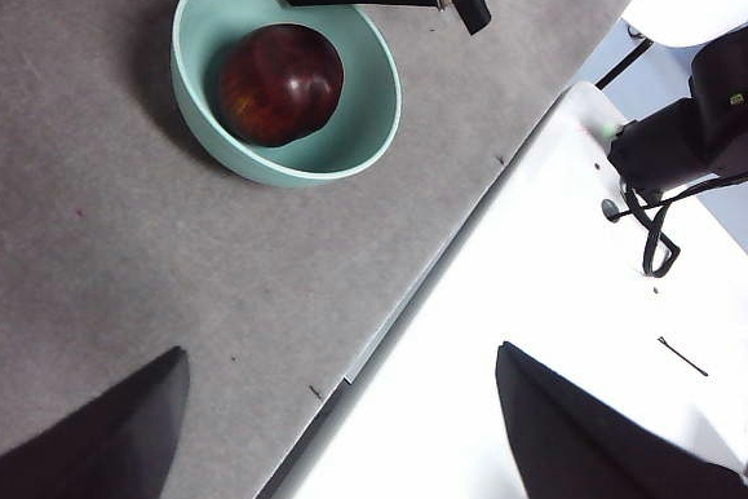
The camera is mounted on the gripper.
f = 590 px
Q: Straight-line distance, gripper fingertips to the pale green bowl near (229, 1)?
a: 5.5 inches
b: 15.6 inches
c: 3.3 inches
d: 9.3 inches
A: d
Q: How far away along the pointing direction is the red apple from the gripper fingertips?
a: 4.1 inches
b: 7.0 inches
A: b
Q: To grab the red apple, do I steer left or right?
a: left
b: right
A: a
